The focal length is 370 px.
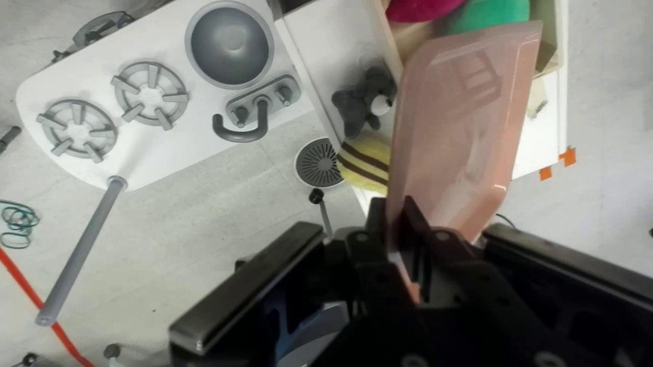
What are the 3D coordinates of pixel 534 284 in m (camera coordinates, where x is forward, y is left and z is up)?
(0.111, -0.062, -0.030)

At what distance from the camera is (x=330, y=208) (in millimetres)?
1542

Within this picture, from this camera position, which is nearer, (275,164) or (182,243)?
(275,164)

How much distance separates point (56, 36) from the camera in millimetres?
1062

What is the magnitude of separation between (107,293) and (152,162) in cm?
122.3

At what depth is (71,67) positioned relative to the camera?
2.255ft

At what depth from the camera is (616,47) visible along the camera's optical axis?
1.304 meters

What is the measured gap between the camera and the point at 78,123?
737mm

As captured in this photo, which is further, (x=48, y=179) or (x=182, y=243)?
(x=182, y=243)

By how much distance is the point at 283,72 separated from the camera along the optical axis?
73.2cm

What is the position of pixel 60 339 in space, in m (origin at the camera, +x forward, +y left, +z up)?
(1.864, 1.318, -0.779)

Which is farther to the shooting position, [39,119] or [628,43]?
[628,43]

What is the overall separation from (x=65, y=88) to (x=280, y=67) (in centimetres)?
40.7

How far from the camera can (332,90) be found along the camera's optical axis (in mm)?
369

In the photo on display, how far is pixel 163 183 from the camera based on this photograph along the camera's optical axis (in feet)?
4.607

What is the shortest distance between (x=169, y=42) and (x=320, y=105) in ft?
1.474

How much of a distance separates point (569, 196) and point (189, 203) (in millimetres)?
1696
